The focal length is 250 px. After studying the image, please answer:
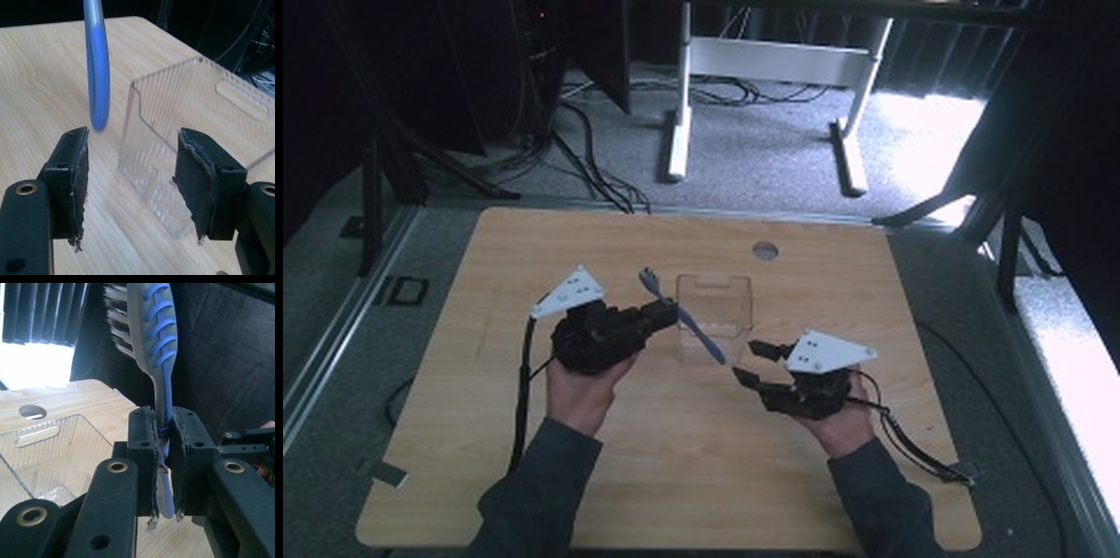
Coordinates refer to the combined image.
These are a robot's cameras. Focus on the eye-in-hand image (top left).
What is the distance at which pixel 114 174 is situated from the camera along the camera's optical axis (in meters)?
0.269

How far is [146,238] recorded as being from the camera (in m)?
0.226

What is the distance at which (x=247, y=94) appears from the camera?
0.234 metres

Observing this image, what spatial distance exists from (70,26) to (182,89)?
0.379 meters

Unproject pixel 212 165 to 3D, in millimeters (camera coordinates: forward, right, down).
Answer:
(79, 23, 9)

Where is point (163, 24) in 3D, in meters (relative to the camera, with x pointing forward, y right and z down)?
(1.415, 0.140, -0.632)

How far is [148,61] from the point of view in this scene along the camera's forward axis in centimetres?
47.9

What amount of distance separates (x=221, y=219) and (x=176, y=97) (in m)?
0.193

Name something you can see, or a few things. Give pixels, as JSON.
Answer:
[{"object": "transparent box", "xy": [213, 108]}]

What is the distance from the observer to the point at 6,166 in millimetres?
244

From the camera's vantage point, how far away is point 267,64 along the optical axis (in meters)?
1.861

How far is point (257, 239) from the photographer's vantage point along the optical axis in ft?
0.227

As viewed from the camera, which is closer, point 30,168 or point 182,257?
point 182,257

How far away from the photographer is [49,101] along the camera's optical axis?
1.095 ft

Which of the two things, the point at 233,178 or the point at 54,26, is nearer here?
the point at 233,178

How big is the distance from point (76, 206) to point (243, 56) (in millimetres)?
1702

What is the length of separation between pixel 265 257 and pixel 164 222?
0.575ft

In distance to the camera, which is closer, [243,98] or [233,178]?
[233,178]
